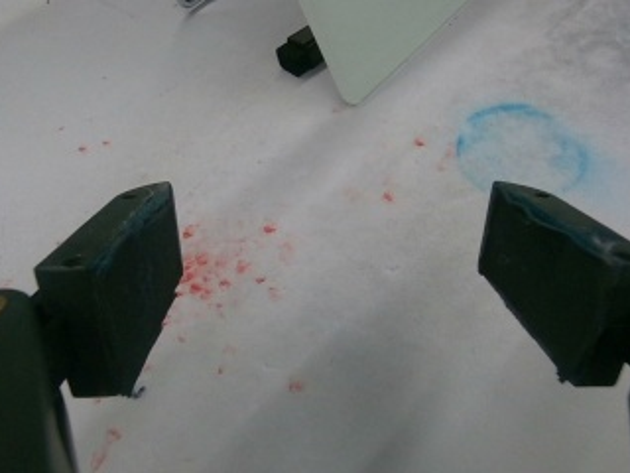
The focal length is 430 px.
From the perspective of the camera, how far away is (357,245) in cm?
15.3

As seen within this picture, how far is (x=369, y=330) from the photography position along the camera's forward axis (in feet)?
0.446

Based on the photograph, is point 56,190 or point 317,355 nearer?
point 317,355

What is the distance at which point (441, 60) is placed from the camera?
19.8 cm

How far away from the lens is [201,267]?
0.159 meters

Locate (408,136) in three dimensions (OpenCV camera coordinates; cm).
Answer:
(3.8, -4.1, 17.7)

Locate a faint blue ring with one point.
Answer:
[522,148]

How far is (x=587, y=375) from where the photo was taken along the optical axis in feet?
0.265

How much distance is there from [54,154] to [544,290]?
8.67 inches

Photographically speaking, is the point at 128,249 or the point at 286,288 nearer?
the point at 128,249

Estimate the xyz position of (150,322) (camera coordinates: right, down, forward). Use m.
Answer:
(-0.034, 0.018, 0.087)

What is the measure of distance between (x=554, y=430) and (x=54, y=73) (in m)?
0.298

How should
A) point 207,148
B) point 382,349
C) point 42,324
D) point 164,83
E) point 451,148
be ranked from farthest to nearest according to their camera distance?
point 164,83 > point 207,148 > point 451,148 > point 382,349 > point 42,324

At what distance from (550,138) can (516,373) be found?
9.3 cm

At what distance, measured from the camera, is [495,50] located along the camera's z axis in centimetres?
19.6

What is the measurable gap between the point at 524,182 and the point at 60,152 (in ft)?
0.691

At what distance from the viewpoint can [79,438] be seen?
131mm

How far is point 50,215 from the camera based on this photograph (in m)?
0.186
